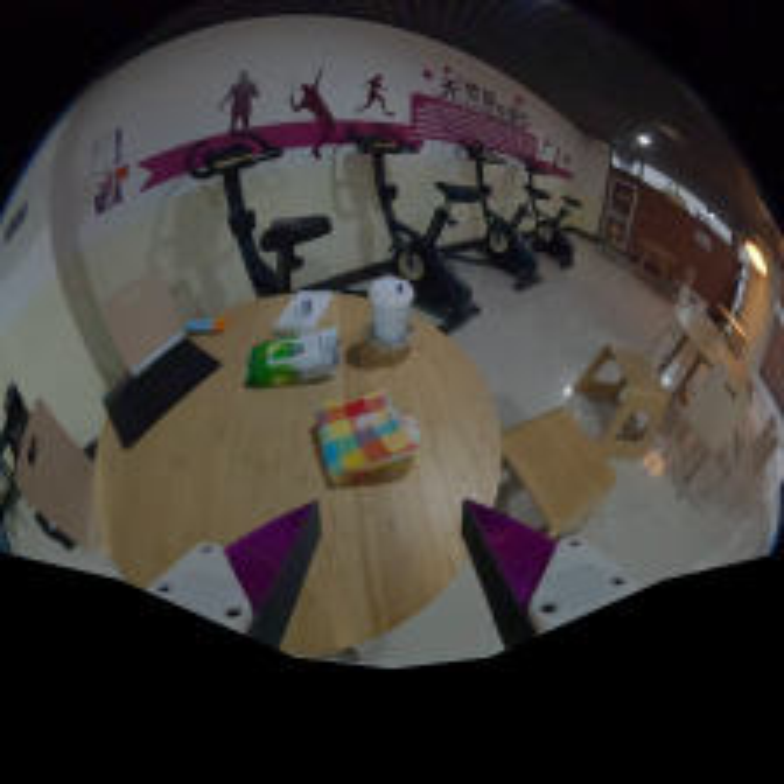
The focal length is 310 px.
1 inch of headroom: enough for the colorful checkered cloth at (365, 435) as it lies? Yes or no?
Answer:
no
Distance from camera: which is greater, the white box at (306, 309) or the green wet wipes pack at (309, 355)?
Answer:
white box
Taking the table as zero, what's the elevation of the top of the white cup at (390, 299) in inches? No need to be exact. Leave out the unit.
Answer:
6
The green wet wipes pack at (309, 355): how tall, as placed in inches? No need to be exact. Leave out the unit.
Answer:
2
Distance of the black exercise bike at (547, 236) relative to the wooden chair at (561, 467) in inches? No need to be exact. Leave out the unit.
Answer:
147
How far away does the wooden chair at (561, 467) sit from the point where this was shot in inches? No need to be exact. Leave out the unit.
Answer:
34
